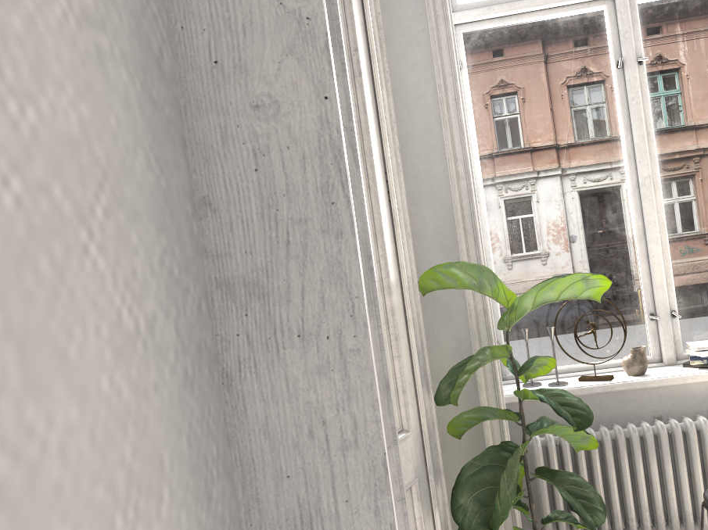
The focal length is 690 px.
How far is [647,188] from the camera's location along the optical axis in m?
3.55

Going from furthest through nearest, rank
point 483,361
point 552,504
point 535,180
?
point 535,180 → point 552,504 → point 483,361

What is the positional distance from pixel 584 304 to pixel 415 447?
160 centimetres

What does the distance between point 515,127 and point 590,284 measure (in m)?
1.26

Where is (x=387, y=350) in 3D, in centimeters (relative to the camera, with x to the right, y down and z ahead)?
(12, 29, 238)

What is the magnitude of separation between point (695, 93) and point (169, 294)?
3914mm

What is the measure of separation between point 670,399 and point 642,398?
13 cm

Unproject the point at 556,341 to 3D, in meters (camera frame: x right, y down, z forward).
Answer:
(1.06, 0.40, 3.64)

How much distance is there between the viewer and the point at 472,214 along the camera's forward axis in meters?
3.17

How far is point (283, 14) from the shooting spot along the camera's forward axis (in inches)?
8.9

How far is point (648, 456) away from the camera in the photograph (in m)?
3.21

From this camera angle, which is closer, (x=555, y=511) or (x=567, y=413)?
(x=567, y=413)

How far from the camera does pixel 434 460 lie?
2.56 meters

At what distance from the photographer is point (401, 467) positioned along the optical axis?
4.31 feet

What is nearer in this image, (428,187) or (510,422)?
(428,187)

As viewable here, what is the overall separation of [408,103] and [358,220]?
202 cm

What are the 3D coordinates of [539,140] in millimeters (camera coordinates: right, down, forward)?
(965, -649, 3641)

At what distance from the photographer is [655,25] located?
3.58 meters

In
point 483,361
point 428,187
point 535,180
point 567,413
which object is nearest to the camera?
point 567,413

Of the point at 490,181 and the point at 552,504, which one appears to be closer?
the point at 552,504

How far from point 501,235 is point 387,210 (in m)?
1.36

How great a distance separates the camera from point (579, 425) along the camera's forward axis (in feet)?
8.16

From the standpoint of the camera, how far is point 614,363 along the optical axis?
360 centimetres
